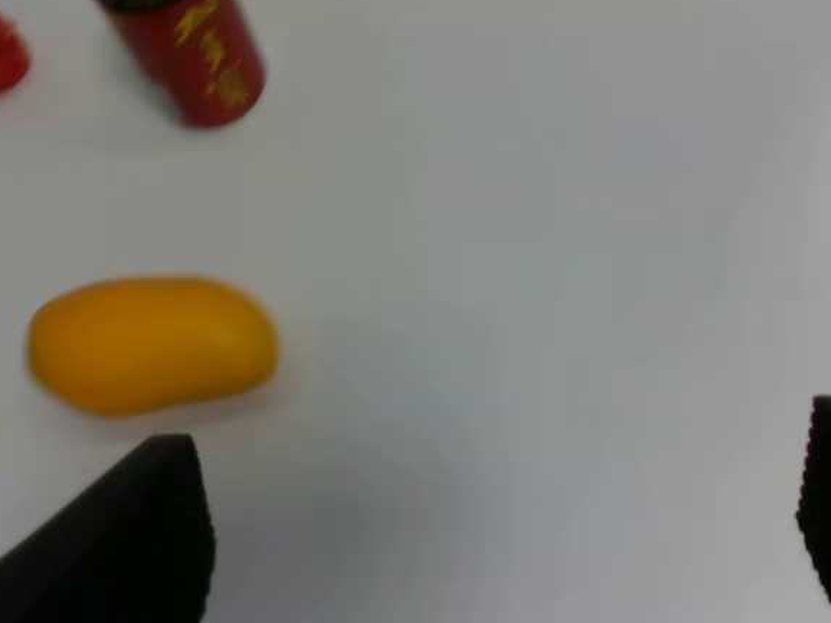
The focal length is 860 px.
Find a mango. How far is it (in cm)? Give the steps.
Location: (151, 341)
Edge pixels: (29, 360), (273, 325)
Size in pixels = sqrt((273 - 29)**2 + (360 - 325)**2) = 246 px
Actual size ~ 10.5 cm
Depth = focal length * actual size / size in pixels = 860 * 10.5 / 246 = 36.7 cm
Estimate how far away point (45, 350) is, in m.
0.38
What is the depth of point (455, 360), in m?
0.40
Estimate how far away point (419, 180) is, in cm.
45.4
